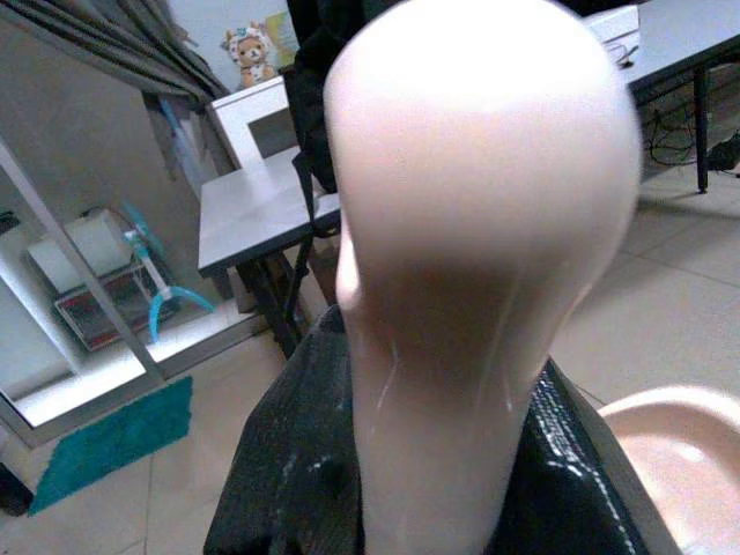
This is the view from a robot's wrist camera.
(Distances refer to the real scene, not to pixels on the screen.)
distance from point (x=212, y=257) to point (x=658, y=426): 22.1 inches
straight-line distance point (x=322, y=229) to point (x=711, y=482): 19.3 inches
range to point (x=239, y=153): 45.2 inches
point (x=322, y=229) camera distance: 24.6 inches
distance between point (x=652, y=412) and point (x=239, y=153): 39.8 inches
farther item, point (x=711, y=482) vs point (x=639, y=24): point (x=639, y=24)
